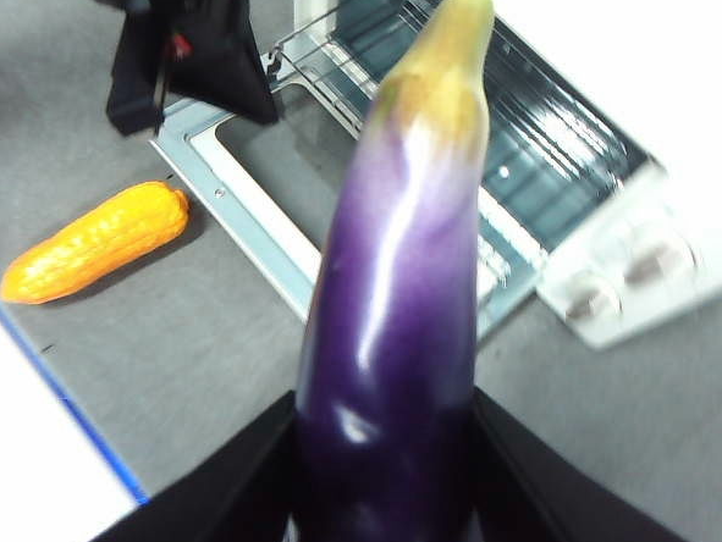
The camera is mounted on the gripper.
Camera-wise, the eggplant at <401, 302> or point <665, 283>, which is closer? -> eggplant at <401, 302>
Camera-wise, point <582, 7> or point <178, 457>, which is closer? -> point <582, 7>
Camera-wise, point <286, 175> or point <152, 339>, which is closer? -> point <152, 339>
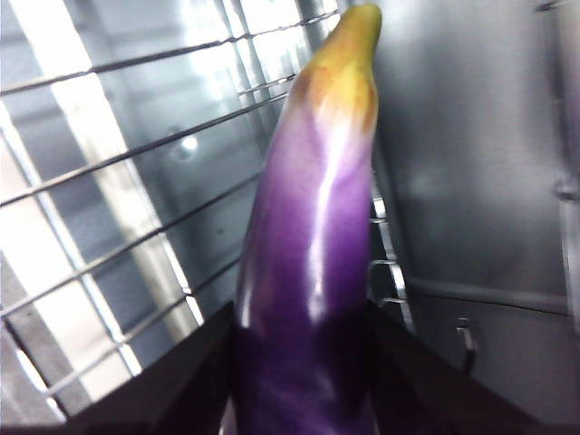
Camera-wise, point <171, 175> or point <358, 292>, which is closer? -> point <358, 292>
Camera-wise, the eggplant at <313, 263> or point <428, 98>, which is closer? -> eggplant at <313, 263>
Camera-wise, point <352, 391> or point <497, 55>, which is closer? -> point <352, 391>
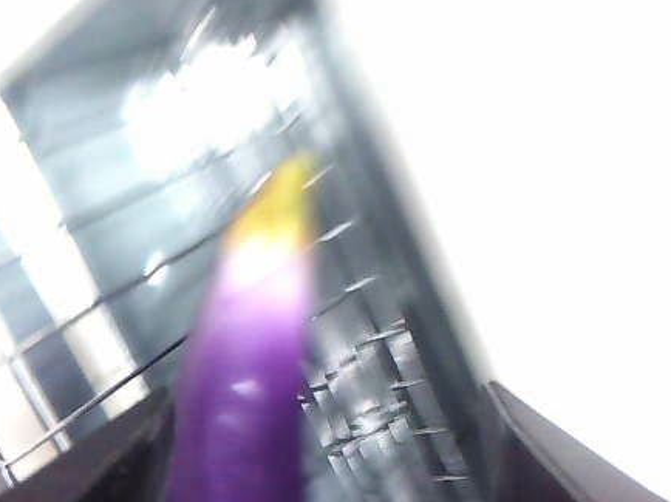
Camera-wise, point <628, 96> or point <3, 71>, which is closer? -> point <628, 96>
